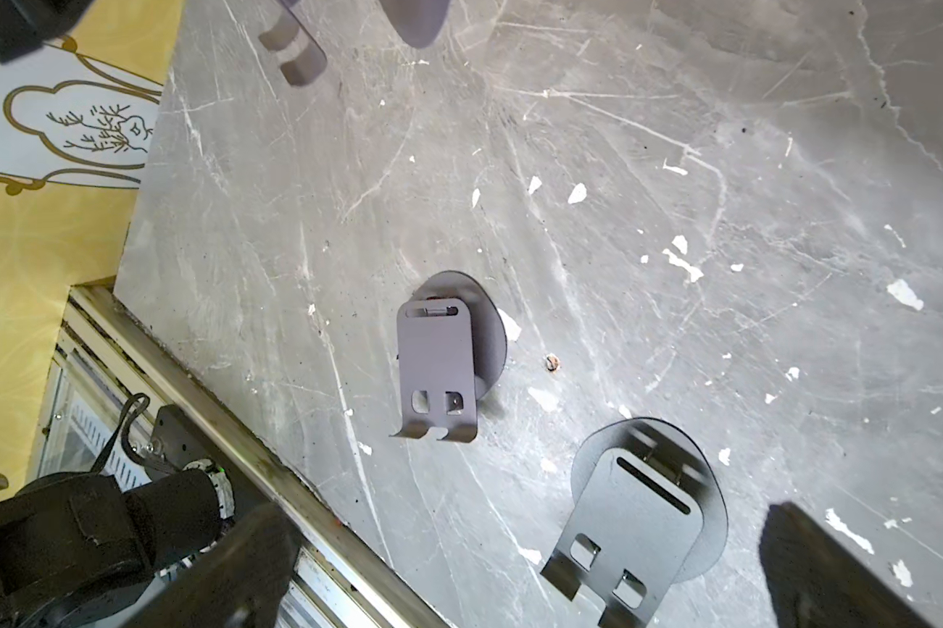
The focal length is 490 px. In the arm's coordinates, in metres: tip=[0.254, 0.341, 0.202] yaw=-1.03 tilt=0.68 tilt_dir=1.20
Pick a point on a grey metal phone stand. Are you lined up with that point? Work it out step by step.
Grey metal phone stand: pixel (643, 535)
Where the gripper would land if lowered vertically: (677, 374)
Gap right in the image ~ -0.015 m
Gap up in the image ~ -0.077 m
Image right, in the arm's axes = (cos(yaw), sin(yaw)) = (cos(-1.03), sin(-1.03)) = (0.515, -0.857)
Image up, in the arm's axes = (-sin(yaw), cos(yaw)) = (0.857, 0.515)
Move = gap right * image right + gap up * image up = -0.015 * (0.515, -0.857) + (-0.077) * (0.857, 0.515) = (-0.074, -0.027) m
Goal = tip + move = (0.254, 0.341) + (-0.074, -0.027) = (0.180, 0.314) m
Length of the move = sqrt((-0.074)**2 + (-0.027)**2) = 0.079 m
Lined up (within 0.02 m)? 0.079 >= 0.02, so no
